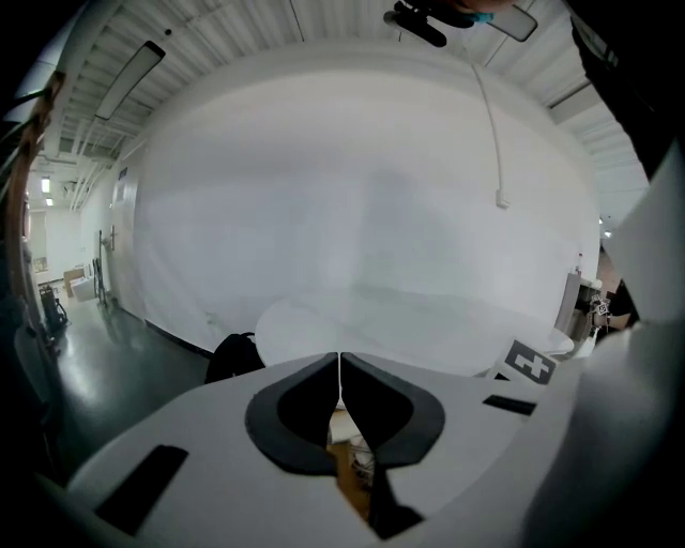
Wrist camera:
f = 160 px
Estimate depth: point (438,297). 78 cm from the camera.
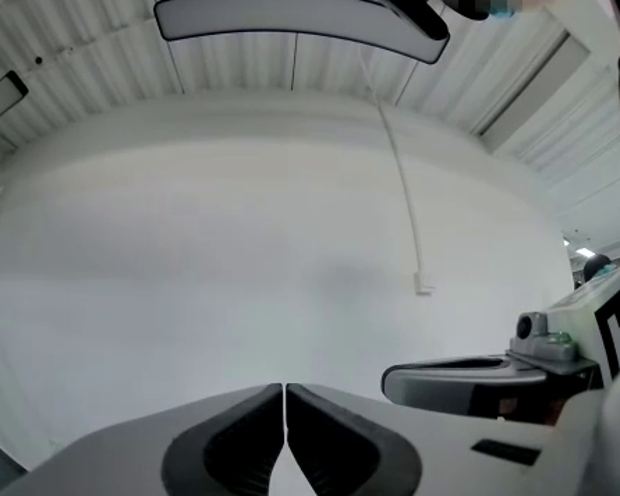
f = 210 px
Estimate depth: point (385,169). 108 cm from the camera.
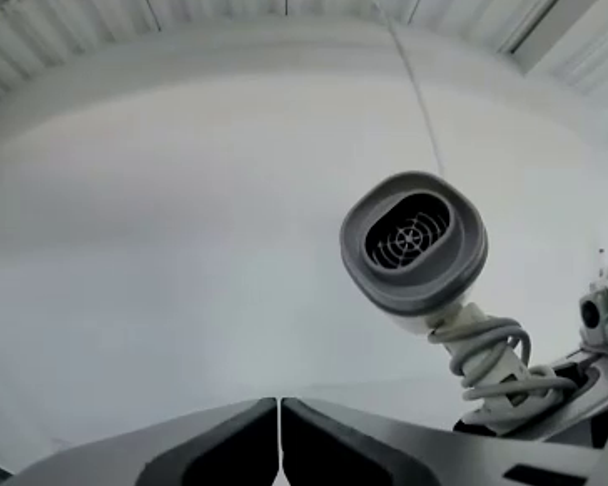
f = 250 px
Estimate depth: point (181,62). 106 cm from the camera.
